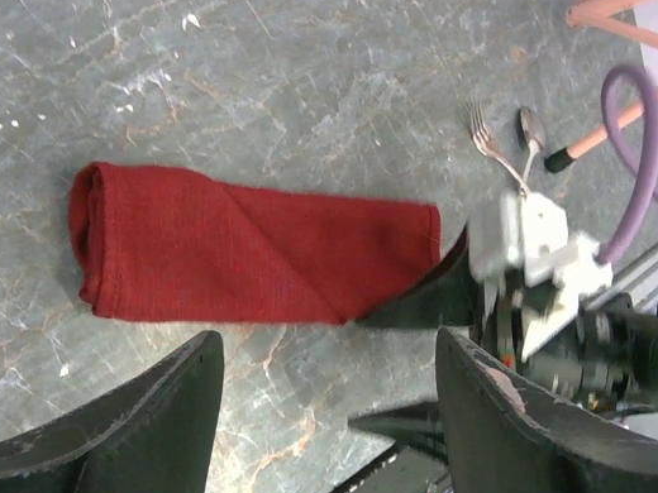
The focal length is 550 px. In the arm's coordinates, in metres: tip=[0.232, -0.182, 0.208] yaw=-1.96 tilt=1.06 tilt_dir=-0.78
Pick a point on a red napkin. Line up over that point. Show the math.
Red napkin: pixel (200, 248)
Where the gripper would land: (137, 320)
Offset right in the picture: about 0.035 m
Offset up in the picture: about 0.041 m
Picture right, in the arm's axes = (cos(yaw), sin(yaw)) = (cos(-1.96), sin(-1.96)) = (-0.379, -0.925)
Picture up, in the arm's axes = (-sin(yaw), cos(yaw)) = (0.925, -0.379)
Move = offset right * picture right + offset up * picture up = 0.035 * (-0.379, -0.925) + 0.041 * (0.925, -0.379) = (0.025, -0.048) m
New position = tip + move = (0.232, -0.182) + (0.025, -0.048) = (0.257, -0.230) m
Distance to move = sqrt(0.025^2 + (-0.048)^2) = 0.054 m
Lined up before the move (within 0.02 m)? 0.054 >= 0.02, so no
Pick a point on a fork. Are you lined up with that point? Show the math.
Fork: pixel (487, 147)
Where the gripper would land: (137, 320)
Offset right in the picture: about 0.311 m
Offset up in the picture: about 0.148 m
Picture right, in the arm's axes = (cos(yaw), sin(yaw)) = (cos(-1.96), sin(-1.96)) = (-0.379, -0.925)
Picture up, in the arm's axes = (-sin(yaw), cos(yaw)) = (0.925, -0.379)
Move = offset right * picture right + offset up * picture up = 0.311 * (-0.379, -0.925) + 0.148 * (0.925, -0.379) = (0.019, -0.344) m
New position = tip + move = (0.232, -0.182) + (0.019, -0.344) = (0.251, -0.526) m
Distance to move = sqrt(0.019^2 + (-0.344)^2) = 0.345 m
Lined up (within 0.02 m)? 0.345 >= 0.02, so no
